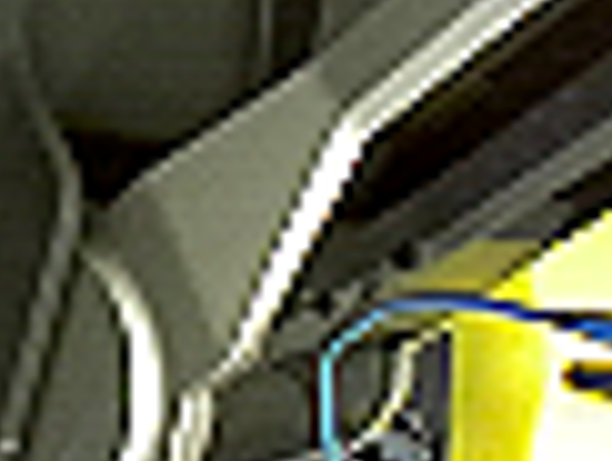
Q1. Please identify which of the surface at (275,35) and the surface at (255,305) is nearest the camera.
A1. The surface at (255,305)

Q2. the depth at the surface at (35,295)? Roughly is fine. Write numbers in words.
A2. Three hundred millimetres

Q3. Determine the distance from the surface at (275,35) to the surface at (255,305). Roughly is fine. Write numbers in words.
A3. Two hundred forty-one millimetres

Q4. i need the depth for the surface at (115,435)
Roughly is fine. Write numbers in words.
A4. Three hundred three millimetres

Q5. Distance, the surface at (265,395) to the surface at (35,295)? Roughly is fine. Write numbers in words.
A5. Ninety-six millimetres

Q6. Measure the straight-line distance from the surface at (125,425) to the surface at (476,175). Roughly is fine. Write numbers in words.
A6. One hundred thirty-nine millimetres

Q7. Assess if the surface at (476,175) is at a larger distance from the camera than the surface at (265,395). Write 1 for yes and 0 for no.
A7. 0

